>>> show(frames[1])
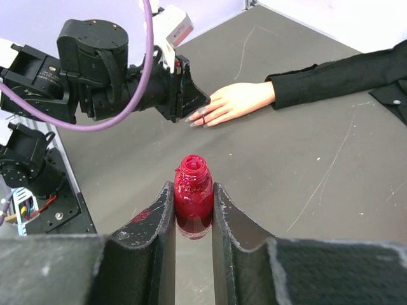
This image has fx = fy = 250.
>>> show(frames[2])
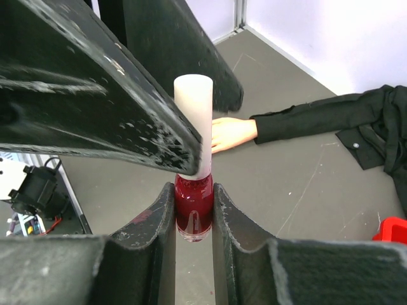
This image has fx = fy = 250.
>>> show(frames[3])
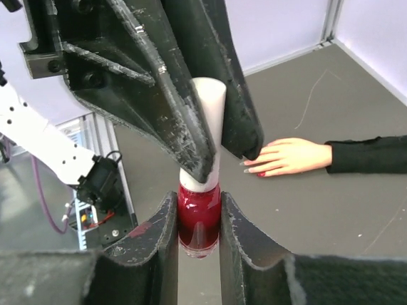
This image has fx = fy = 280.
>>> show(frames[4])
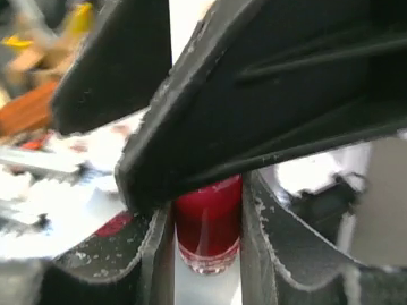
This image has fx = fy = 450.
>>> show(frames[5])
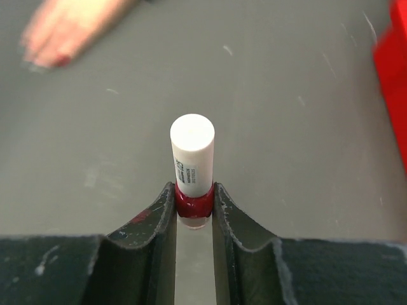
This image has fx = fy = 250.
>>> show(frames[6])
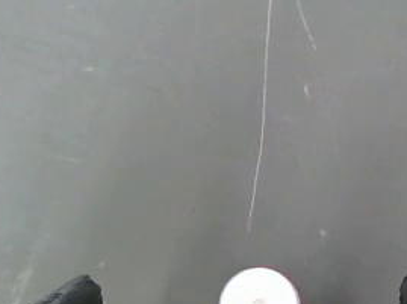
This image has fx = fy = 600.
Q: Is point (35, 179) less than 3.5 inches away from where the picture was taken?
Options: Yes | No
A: No
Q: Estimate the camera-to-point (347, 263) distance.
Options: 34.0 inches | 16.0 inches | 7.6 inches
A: 7.6 inches
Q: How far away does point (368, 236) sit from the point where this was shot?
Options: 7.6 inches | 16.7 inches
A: 7.6 inches
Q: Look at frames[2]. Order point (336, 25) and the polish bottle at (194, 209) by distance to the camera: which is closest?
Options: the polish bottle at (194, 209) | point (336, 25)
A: the polish bottle at (194, 209)
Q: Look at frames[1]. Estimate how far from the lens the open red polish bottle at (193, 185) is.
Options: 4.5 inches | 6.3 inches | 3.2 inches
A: 4.5 inches
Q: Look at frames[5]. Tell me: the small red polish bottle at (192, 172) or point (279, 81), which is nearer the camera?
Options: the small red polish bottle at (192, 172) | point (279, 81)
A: the small red polish bottle at (192, 172)
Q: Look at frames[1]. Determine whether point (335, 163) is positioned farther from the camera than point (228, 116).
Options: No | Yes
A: No
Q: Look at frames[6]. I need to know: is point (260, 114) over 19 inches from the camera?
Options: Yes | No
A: No
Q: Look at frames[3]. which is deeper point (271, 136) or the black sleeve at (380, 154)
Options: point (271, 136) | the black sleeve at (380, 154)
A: point (271, 136)
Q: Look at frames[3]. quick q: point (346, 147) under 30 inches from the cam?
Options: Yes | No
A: Yes
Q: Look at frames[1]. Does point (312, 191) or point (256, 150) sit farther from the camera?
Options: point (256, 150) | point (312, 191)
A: point (256, 150)
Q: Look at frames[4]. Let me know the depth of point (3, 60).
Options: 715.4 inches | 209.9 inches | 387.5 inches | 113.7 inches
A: 113.7 inches
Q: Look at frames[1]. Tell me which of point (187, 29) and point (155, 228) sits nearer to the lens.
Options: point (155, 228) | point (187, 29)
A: point (155, 228)
